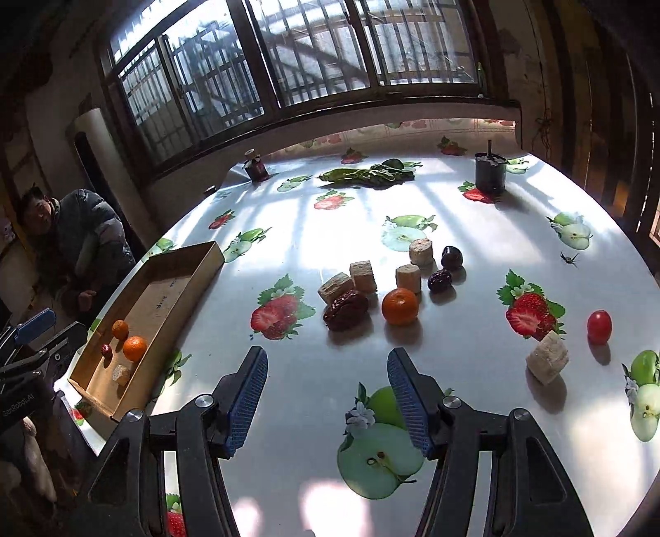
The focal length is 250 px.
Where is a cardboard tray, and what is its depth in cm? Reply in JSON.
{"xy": [161, 297], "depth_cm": 36.1}
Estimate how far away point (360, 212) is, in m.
0.385
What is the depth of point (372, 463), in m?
0.140
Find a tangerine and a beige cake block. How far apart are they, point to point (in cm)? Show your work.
Tangerine: pixel (399, 306), depth ≈ 20.6 cm
Beige cake block: pixel (340, 284), depth ≈ 24.0 cm
Offset across the image ≈ 5.2 cm
Depth offset = 24.0 − 20.6 = 3.4 cm
Straight-line distance = √(offset across the image² + depth offset²) = √(5.2² + 3.4²) = 6.2 cm
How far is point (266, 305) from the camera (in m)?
0.285
